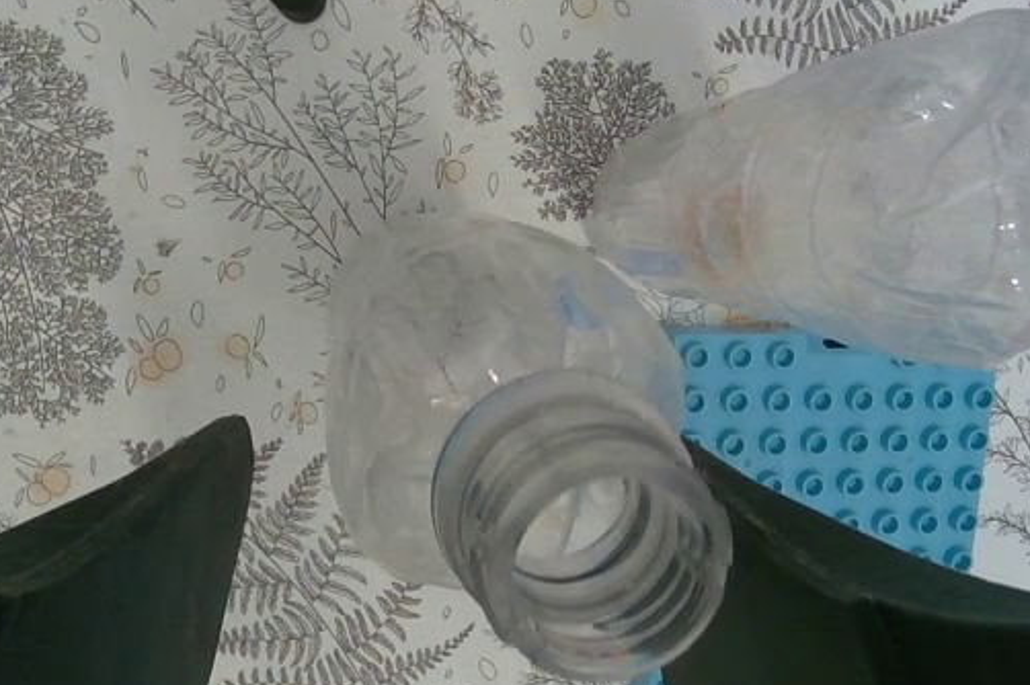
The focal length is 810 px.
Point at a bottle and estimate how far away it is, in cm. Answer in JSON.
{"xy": [893, 197], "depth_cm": 12.7}
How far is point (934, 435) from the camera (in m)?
0.29
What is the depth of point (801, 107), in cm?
15.5
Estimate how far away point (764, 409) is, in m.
0.29
